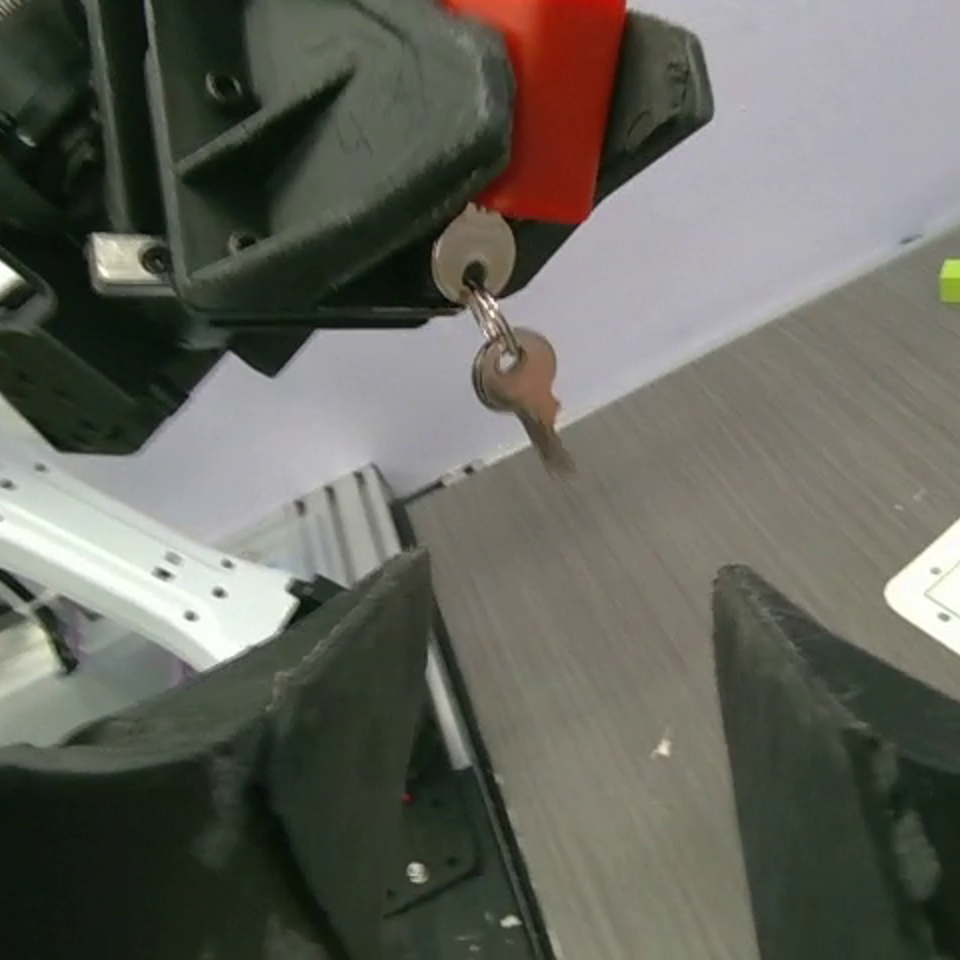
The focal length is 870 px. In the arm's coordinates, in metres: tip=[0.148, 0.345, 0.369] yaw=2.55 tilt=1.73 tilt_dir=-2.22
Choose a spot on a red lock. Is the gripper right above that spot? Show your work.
Red lock: pixel (557, 151)
Where the gripper would land: below the image
Error right in the image ≈ 0.020 m
Error up in the image ≈ 0.015 m
Image right, in the arm's axes = (cos(yaw), sin(yaw)) = (cos(2.55), sin(2.55)) = (-0.830, 0.558)
Image up, in the arm's axes = (-sin(yaw), cos(yaw)) = (-0.558, -0.830)
Move = error right × image right + error up × image up = 0.020 × (-0.830, 0.558) + 0.015 × (-0.558, -0.830) = (-0.025, -0.001) m
New position = tip + move = (0.148, 0.345) + (-0.025, -0.001) = (0.123, 0.344) m
Length of the move = √((-0.025)² + (-0.001)²) = 0.025 m
Lined up (within 0.02 m)? 0.025 ≥ 0.02, so no
